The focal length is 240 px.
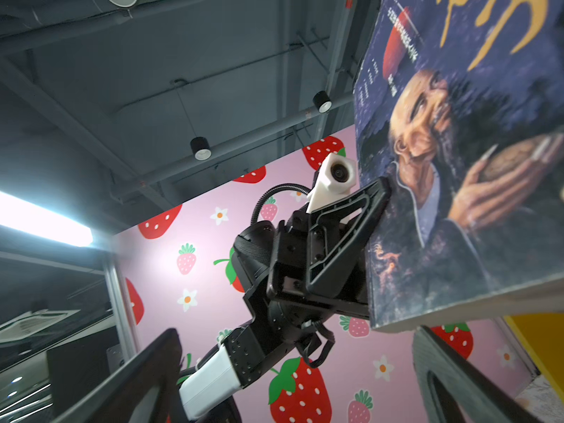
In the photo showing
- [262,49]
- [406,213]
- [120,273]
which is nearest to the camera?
[406,213]

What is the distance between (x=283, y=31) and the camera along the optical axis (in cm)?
266.2

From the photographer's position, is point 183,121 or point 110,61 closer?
point 110,61

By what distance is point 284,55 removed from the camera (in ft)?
9.61

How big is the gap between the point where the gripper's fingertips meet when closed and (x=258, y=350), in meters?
0.18

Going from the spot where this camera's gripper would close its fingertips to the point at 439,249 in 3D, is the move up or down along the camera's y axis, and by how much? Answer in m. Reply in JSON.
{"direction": "up", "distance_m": 0.036}

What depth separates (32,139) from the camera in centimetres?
226.2

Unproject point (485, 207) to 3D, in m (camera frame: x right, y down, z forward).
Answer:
(0.064, -0.001, 0.070)

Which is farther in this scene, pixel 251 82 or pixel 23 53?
pixel 251 82

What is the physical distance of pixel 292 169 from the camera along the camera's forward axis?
2.964ft

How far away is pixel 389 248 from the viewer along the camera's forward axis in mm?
116

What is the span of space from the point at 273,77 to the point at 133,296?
9.955ft

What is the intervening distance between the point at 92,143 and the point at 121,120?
533mm

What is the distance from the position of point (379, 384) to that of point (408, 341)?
0.15m

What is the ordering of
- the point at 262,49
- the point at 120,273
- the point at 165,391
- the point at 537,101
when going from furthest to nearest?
1. the point at 262,49
2. the point at 120,273
3. the point at 165,391
4. the point at 537,101

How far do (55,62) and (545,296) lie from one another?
2.90 metres

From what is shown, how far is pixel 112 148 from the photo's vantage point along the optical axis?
252.1 centimetres

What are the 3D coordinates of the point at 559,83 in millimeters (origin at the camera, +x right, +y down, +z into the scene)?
(73, -31, 56)

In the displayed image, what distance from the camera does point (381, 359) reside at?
27.57 inches

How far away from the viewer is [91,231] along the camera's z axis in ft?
2.25

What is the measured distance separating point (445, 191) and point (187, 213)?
2.811ft

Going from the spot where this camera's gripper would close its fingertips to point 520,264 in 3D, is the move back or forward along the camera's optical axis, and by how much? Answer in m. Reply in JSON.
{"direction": "back", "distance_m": 0.039}

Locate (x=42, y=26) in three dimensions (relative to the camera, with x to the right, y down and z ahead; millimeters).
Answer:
(-1243, -904, 1302)

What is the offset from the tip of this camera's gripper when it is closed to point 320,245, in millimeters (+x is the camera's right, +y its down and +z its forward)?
(24, -25, 82)

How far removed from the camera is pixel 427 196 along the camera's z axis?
9.8cm
